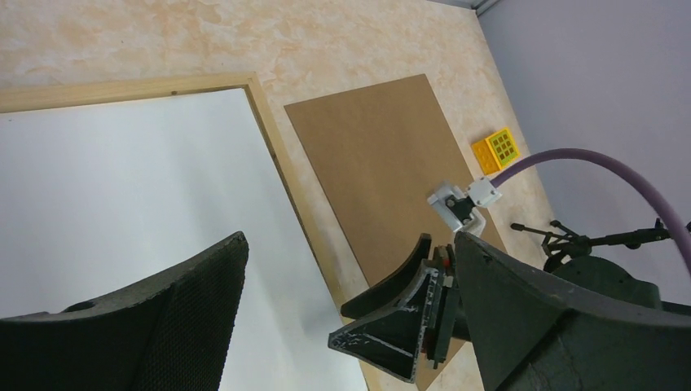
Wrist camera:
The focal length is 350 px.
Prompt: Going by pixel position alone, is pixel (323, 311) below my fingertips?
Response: Yes.

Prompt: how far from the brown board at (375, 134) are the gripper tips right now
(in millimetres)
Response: 385

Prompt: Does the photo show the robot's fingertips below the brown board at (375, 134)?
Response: Yes.

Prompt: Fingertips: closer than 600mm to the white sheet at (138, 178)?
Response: Yes.

